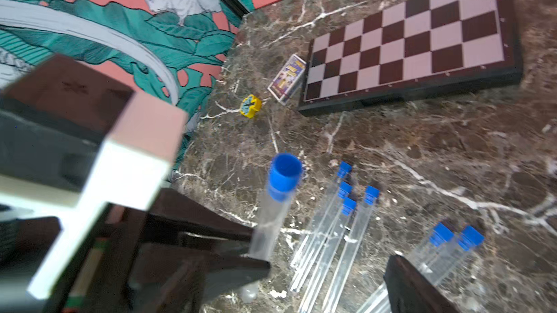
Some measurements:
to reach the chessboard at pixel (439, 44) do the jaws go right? yes
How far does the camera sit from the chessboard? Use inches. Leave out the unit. 11.1
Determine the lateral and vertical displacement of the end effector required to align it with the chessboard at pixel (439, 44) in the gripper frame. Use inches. right 7.0; up 2.2
